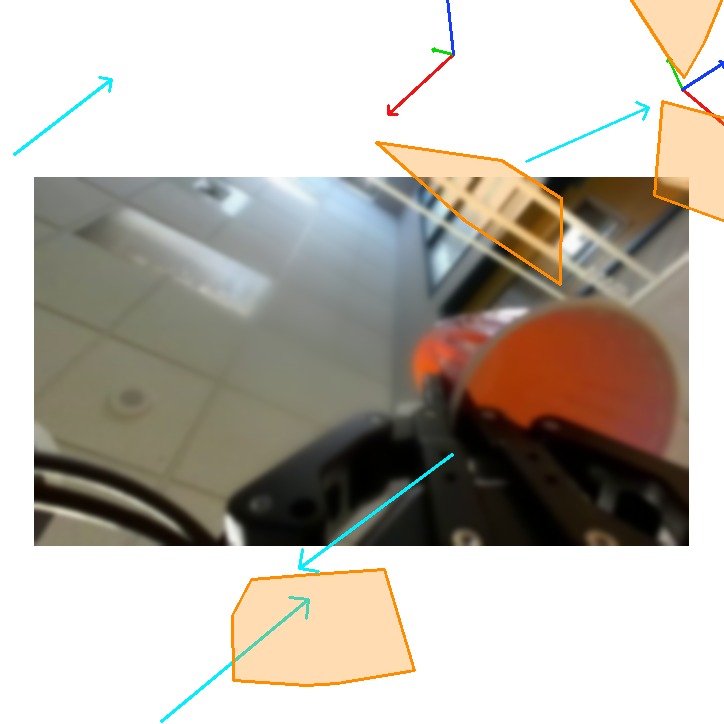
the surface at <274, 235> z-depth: 3.76 m
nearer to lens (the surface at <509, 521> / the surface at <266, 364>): the surface at <509, 521>
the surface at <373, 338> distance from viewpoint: 3.60 m
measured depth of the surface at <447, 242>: 4.85 m
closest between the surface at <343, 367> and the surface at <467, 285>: the surface at <343, 367>
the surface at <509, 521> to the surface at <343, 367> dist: 3.03 m
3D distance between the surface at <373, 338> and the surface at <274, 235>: 1.45 m
